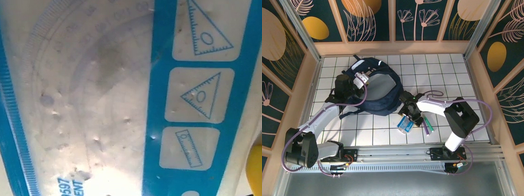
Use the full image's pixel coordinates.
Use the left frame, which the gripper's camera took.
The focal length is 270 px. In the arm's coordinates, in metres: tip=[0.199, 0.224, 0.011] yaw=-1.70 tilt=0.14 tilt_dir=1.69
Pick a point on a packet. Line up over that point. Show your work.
Packet: at (109, 52)
Spot straight below the gripper: (114, 161)
Offset right in the image ≈ -0.001 m
Offset up in the image ≈ 0.043 m
Image right, in the arm's axes = (cos(yaw), sin(yaw)) = (cos(-1.70), sin(-1.70)) = (-0.129, -0.992)
Image up, in the arm's axes = (-sin(yaw), cos(yaw)) = (0.992, -0.129)
Move = offset right * image right + offset up * image up = -0.001 * (-0.129, -0.992) + 0.043 * (0.992, -0.129) = (0.043, -0.005) m
Target = tip + move = (0.199, 0.224) + (0.043, -0.005) = (0.242, 0.219) m
Length of the move = sqrt(0.043^2 + (-0.005)^2) = 0.043 m
Lined up to begin with (within 0.02 m)? 0.043 >= 0.02, so no
